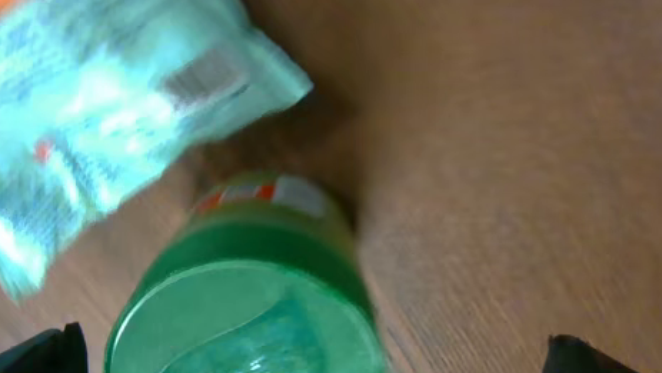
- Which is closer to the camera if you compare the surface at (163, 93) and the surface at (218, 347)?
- The surface at (218, 347).
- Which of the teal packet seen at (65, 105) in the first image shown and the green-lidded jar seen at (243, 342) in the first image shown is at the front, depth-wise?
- The green-lidded jar.
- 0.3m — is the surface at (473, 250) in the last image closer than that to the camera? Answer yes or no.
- Yes.
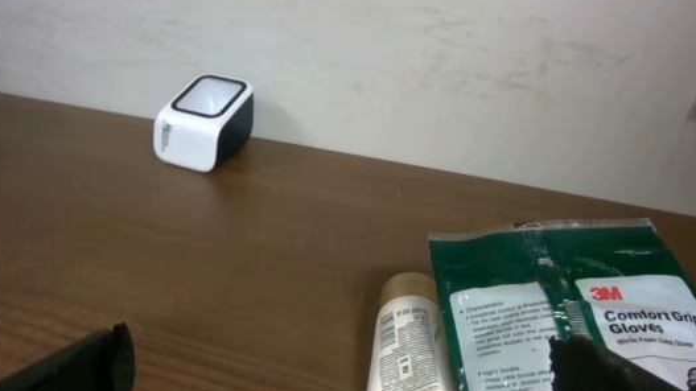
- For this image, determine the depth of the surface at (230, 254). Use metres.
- About 0.393m.
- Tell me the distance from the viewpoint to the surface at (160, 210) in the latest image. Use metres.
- About 0.442m.
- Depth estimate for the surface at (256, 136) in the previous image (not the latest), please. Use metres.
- About 0.174m.
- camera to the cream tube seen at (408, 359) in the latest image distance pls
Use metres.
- About 0.258m.
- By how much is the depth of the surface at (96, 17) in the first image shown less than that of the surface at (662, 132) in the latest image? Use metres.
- 0.440m.
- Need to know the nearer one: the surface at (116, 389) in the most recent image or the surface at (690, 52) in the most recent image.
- The surface at (116, 389) in the most recent image.
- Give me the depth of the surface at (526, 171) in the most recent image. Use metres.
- About 0.614m.
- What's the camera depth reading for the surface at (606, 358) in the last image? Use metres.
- About 0.080m.
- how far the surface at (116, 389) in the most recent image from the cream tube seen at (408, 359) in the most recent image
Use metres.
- About 0.196m.
